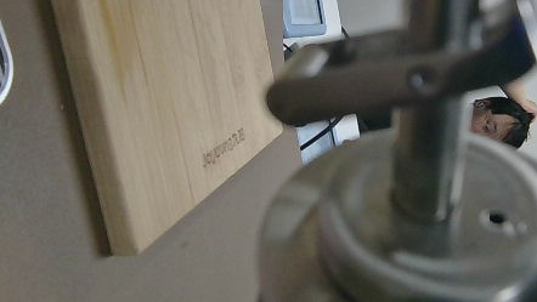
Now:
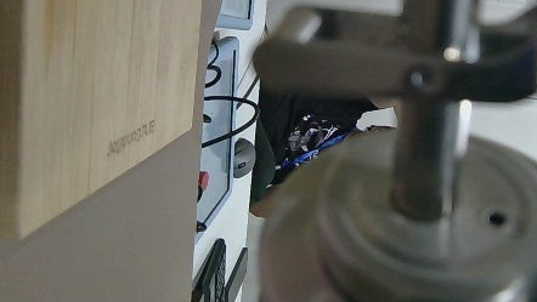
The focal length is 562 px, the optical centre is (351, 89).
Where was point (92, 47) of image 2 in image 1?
[162, 69]
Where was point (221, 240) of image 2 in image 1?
hidden
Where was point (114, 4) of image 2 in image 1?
[173, 26]
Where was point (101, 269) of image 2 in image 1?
[229, 276]
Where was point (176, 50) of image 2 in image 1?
[247, 59]
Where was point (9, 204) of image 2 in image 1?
[121, 223]
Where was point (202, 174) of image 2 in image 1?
hidden
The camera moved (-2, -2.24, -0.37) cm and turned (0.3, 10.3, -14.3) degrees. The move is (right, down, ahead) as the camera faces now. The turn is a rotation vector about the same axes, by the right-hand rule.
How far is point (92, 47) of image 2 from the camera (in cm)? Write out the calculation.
Same point in image 1: (162, 69)
Lens distortion: small
Corrected for the turn = (162, 69) rotated by (-0.3, -10.3, 14.3) degrees = (54, 7)
Disparity in y = 7 - 47 = -40 px
Pixels from centre = 7 - 89 = -82 px
Depth = (focal length * move down - pixels from centre * move ahead) / disparity = (562 * (-2.24) - (-82) * (-0.37)) / (-40) = (-1258.88 - 30.34) / (-40) = -1289.22 / (-40) = 32.2 cm
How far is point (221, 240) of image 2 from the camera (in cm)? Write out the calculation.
Same point in image 1: hidden, so can't triangulate
Depth: about 110.8 cm
